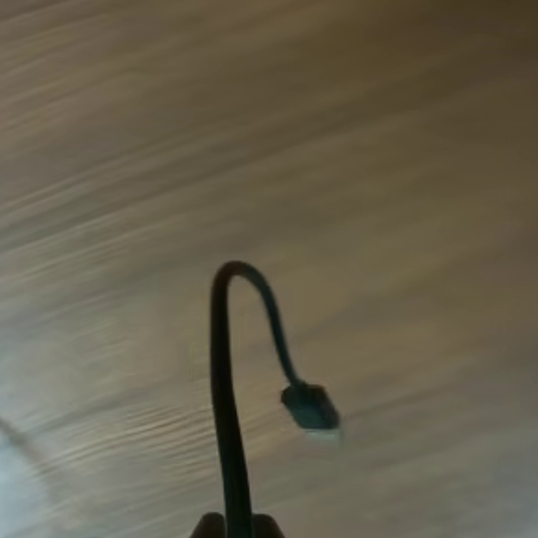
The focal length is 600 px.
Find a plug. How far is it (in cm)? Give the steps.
Pixel: (305, 398)
Edge pixels: (295, 384), (333, 440)
Size in pixels = √((333 - 295)² + (440 - 384)²) = 68 px
Physical size ≈ 3.5 cm
Depth = focal length × physical size / size in pixels = 600 × 3.5 / 68 = 30.9 cm
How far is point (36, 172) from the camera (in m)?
0.326
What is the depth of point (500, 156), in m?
0.313
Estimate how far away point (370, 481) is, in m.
0.303
